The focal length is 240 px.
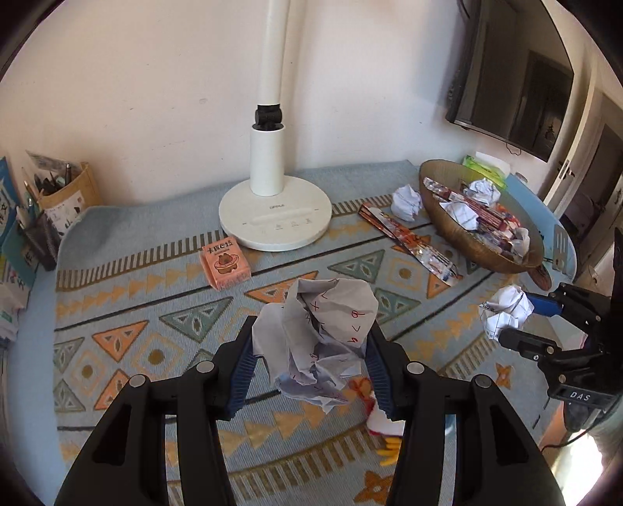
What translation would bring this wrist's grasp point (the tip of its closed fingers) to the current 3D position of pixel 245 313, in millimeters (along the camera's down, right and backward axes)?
(20, -64, -102)

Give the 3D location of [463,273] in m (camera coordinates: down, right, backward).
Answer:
(0.019, 0.226, -0.299)

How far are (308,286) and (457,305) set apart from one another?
0.254 metres

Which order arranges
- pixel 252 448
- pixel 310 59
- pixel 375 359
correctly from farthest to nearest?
pixel 310 59
pixel 252 448
pixel 375 359

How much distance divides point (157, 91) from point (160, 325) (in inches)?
11.72

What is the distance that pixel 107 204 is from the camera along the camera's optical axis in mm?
284

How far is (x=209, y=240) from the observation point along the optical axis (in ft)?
0.949

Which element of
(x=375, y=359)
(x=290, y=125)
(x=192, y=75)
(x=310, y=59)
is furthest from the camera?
(x=290, y=125)

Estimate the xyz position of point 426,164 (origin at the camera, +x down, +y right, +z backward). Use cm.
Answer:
(-16.7, 20.5, -35.8)

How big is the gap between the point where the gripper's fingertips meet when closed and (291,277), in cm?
13.9

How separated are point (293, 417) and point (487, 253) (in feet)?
0.929

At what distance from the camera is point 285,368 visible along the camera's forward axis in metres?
0.087

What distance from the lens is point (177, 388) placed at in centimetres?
6.5

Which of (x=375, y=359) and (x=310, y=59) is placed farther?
(x=310, y=59)

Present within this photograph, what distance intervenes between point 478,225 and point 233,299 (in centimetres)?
33.3

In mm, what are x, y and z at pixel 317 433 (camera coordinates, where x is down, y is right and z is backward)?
(146, 7, -164)

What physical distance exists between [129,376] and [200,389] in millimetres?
187

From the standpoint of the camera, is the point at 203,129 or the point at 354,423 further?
the point at 203,129

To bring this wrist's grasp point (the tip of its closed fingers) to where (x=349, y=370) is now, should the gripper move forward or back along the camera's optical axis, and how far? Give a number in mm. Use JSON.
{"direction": "back", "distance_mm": 39}

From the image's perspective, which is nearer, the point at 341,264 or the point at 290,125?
the point at 341,264

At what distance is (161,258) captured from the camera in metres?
0.263

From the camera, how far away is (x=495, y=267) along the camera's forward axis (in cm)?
25.4

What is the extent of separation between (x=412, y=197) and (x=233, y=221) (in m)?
0.263

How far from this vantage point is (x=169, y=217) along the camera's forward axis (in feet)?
1.017

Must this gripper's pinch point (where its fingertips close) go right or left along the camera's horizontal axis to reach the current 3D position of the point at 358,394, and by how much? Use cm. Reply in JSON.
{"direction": "right", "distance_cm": 4.5}

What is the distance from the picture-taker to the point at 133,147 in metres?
0.251

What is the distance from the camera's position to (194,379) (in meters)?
0.070
